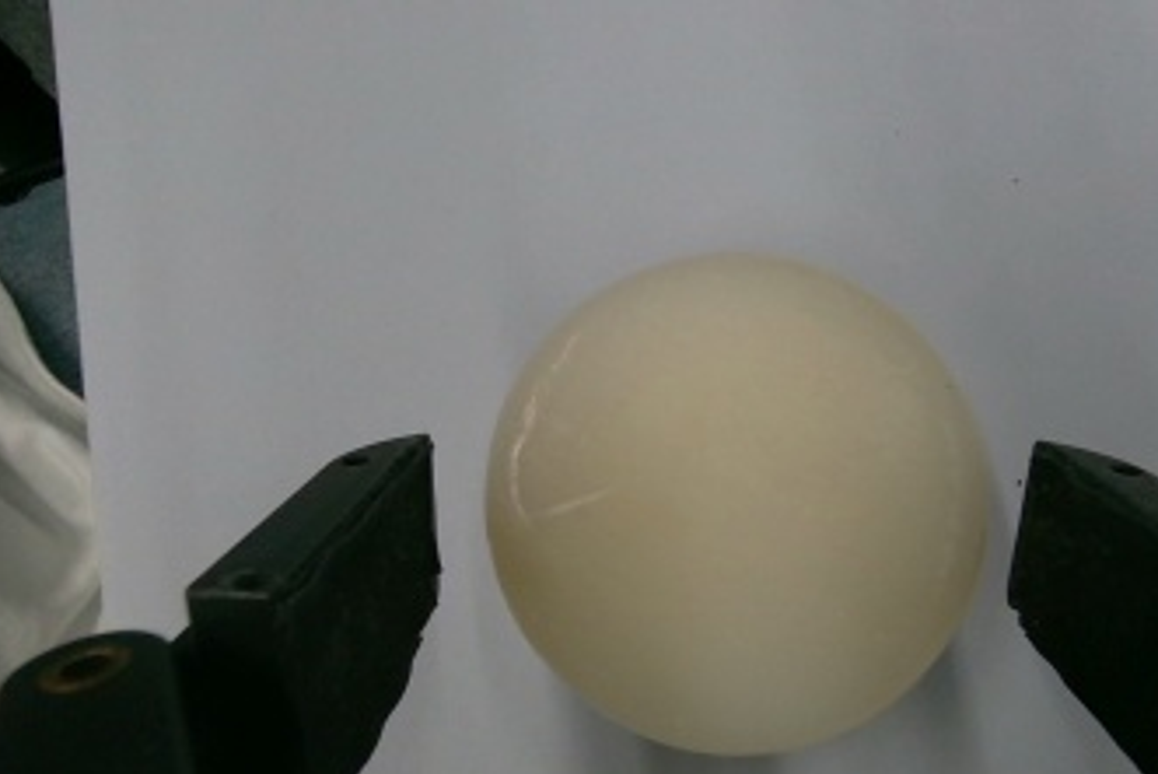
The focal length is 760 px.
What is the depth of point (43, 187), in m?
0.286
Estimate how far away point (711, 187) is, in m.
0.136
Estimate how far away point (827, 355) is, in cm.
9.3
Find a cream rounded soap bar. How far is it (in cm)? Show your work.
Pixel: (739, 502)
Edge pixels: (551, 339), (925, 667)
Size in pixels = √((925 − 551)² + (667 − 339)²) = 497 px
Physical size ≈ 6.2 cm
Depth = focal length × physical size ÷ size in pixels = 760 × 6.2 ÷ 497 = 9.5 cm
